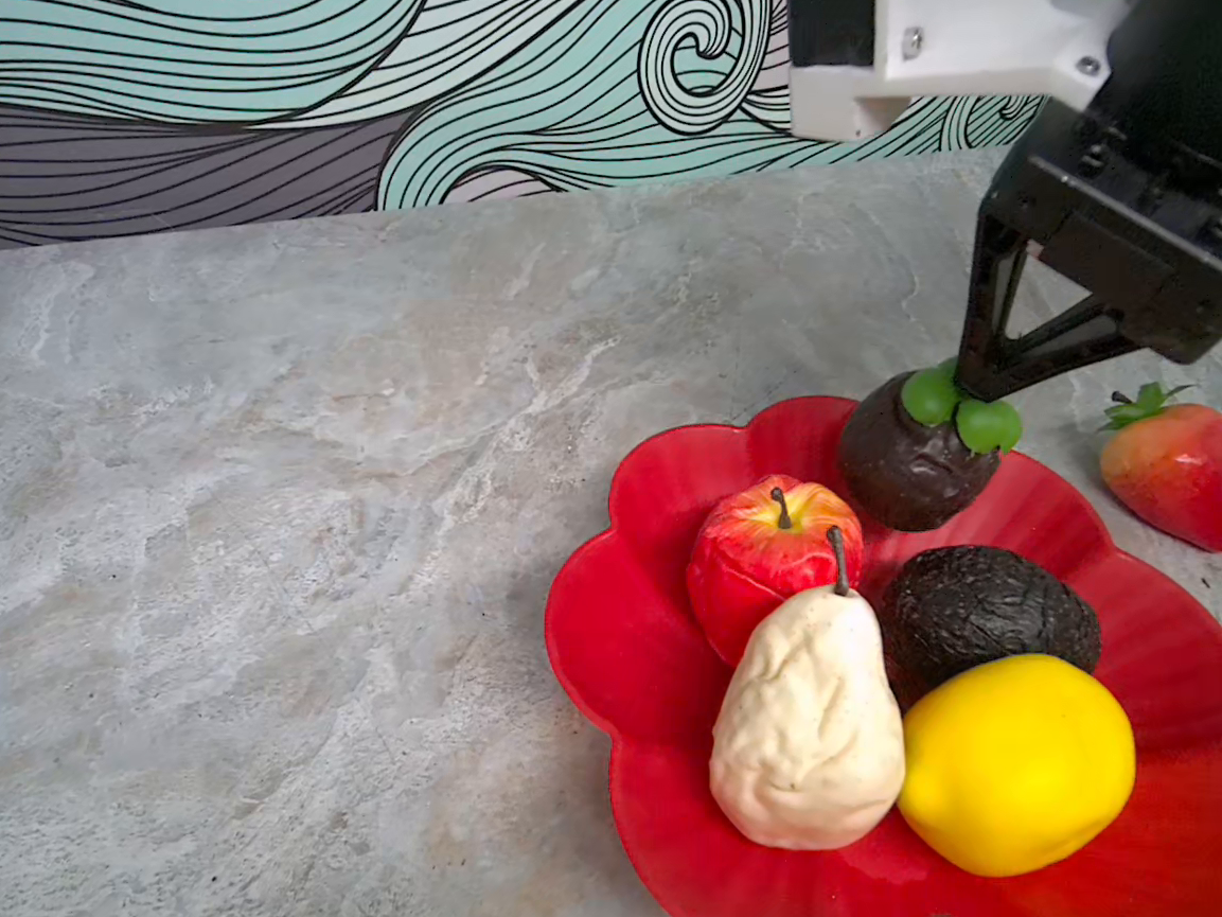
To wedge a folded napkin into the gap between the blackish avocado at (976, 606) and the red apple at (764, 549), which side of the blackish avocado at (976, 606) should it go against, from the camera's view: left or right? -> left
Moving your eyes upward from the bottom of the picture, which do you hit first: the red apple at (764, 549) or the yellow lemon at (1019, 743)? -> the yellow lemon
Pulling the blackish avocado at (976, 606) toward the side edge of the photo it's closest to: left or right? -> right
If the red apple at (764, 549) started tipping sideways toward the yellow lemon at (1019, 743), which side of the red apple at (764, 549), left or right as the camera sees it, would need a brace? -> right
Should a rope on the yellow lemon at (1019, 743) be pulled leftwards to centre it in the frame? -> yes
